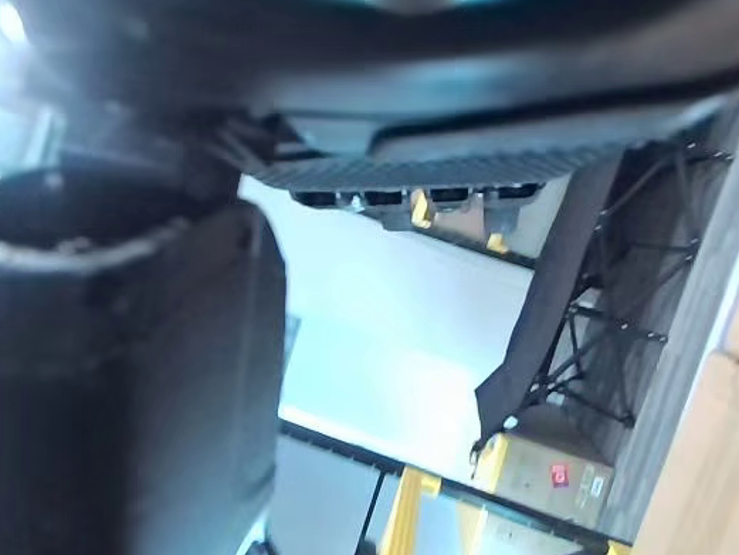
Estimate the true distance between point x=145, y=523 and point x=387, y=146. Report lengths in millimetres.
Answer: 58
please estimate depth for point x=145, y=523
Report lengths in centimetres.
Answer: 5.2
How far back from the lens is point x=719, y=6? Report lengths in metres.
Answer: 0.045
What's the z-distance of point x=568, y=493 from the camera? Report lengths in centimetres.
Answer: 155.9
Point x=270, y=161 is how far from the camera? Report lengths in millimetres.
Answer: 62
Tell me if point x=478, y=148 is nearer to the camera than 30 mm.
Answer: no
